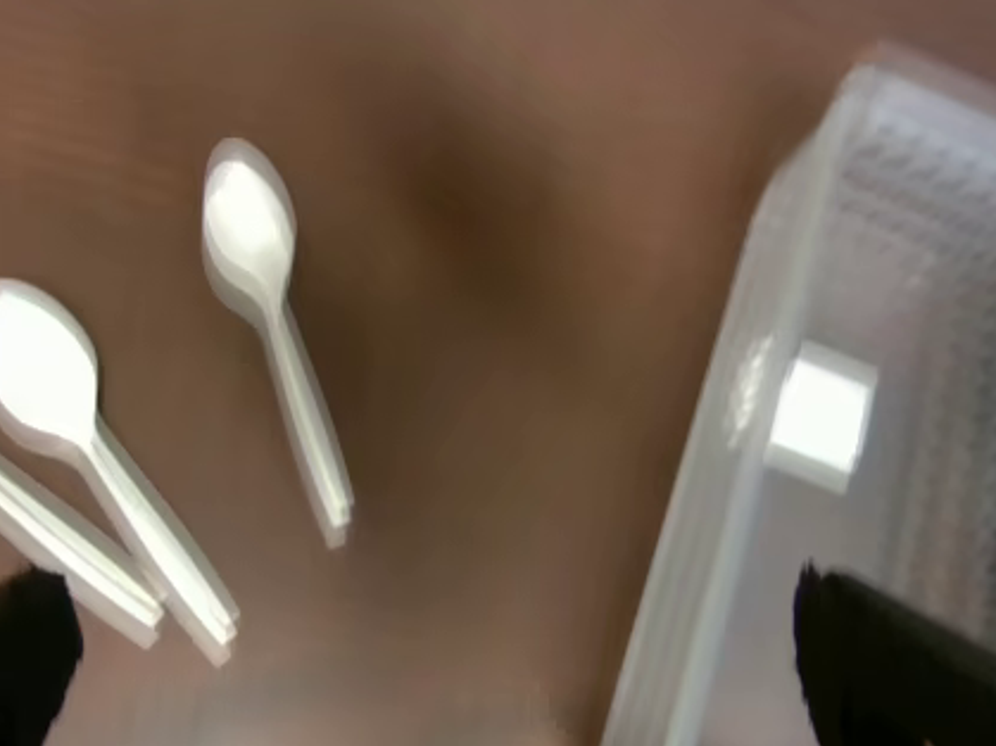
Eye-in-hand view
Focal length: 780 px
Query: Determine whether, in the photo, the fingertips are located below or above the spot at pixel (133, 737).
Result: above
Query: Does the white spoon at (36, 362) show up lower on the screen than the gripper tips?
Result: no
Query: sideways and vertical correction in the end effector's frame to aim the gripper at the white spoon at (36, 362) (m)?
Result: left: 0.163 m, down: 0.078 m
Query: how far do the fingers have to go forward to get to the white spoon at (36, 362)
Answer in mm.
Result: 213 mm
